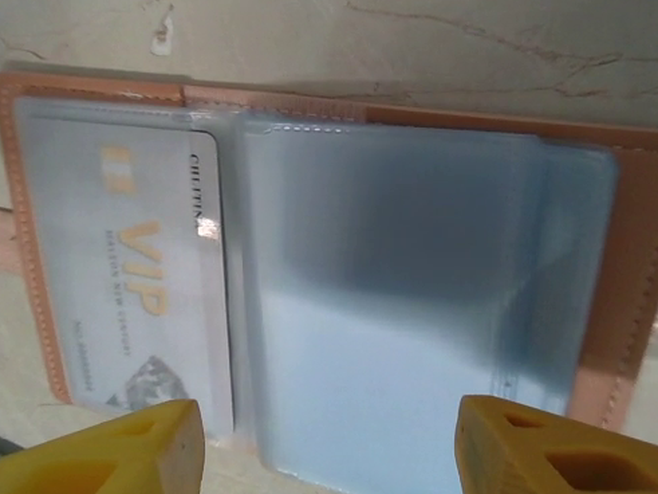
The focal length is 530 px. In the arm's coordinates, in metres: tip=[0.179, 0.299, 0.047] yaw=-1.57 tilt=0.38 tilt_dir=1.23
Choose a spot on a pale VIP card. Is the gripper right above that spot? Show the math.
Pale VIP card: pixel (125, 196)
Going straight down, the gripper lands at: (368, 352)
Error right in the picture ~ -0.063 m
Error up in the picture ~ 0.029 m
Picture right, in the arm's axes = (cos(yaw), sin(yaw)) = (cos(-1.57), sin(-1.57)) = (0.001, -1.000)
Picture up, in the arm's axes = (-sin(yaw), cos(yaw)) = (1.000, 0.001)
Move = error right * picture right + error up * picture up = -0.063 * (0.001, -1.000) + 0.029 * (1.000, 0.001) = (0.029, 0.063) m
Target = tip + move = (0.179, 0.299) + (0.029, 0.063) = (0.208, 0.362) m
Distance to move = sqrt(0.029**2 + 0.063**2) = 0.069 m
Lined up (within 0.02 m)? 0.069 >= 0.02, so no
